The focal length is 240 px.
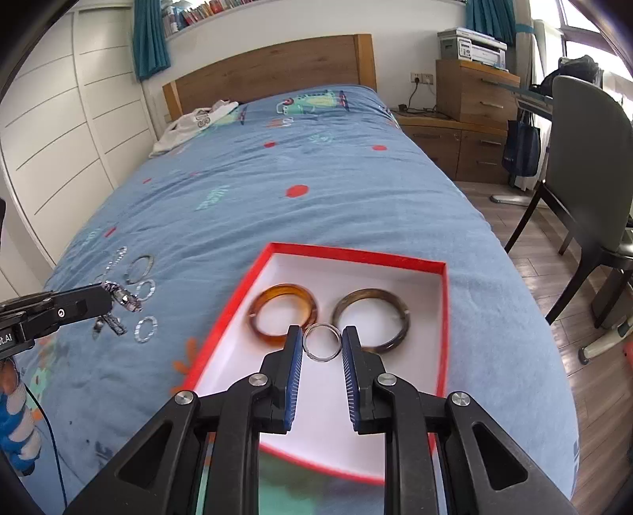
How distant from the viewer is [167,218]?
46.0 centimetres

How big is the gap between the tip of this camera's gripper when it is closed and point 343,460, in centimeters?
11.7

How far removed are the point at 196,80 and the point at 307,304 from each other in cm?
194.7

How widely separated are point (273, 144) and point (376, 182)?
17.90 inches

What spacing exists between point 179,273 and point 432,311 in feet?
1.13

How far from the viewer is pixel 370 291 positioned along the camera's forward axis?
251mm

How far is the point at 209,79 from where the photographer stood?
1214 mm

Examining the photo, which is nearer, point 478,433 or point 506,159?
point 478,433

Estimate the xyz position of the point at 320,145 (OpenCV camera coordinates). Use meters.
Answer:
(-0.004, -0.361, 0.644)

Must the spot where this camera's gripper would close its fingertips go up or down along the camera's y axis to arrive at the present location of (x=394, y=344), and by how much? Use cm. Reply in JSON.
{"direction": "down", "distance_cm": 3.1}

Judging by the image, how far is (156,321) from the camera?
0.876ft

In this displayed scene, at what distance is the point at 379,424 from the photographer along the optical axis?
65 millimetres

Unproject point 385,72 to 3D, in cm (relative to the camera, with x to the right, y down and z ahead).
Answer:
(43.9, -135.9, 122.5)

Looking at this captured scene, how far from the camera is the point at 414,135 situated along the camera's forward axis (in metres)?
1.23

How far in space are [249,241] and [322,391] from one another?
24.3 centimetres

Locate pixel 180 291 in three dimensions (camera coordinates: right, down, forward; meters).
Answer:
(-0.197, 0.029, 0.300)

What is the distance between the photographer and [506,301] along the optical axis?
22.4cm

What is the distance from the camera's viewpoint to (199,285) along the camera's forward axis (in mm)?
303

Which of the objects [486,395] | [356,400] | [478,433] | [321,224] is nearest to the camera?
[478,433]

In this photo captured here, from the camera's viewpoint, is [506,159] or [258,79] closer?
[506,159]

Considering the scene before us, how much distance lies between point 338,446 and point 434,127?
1.57 metres

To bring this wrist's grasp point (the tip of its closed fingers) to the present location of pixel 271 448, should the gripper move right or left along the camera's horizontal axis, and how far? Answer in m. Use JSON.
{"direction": "left", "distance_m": 0.037}

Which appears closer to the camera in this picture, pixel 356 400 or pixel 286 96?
pixel 356 400

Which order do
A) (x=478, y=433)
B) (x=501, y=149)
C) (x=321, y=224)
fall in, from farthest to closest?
(x=501, y=149) > (x=321, y=224) > (x=478, y=433)

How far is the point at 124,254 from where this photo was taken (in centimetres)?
39.2

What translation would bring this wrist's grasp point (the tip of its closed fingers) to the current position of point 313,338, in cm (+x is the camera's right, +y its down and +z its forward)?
(-0.7, 0.5, 1.7)

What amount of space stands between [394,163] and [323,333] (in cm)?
49.1
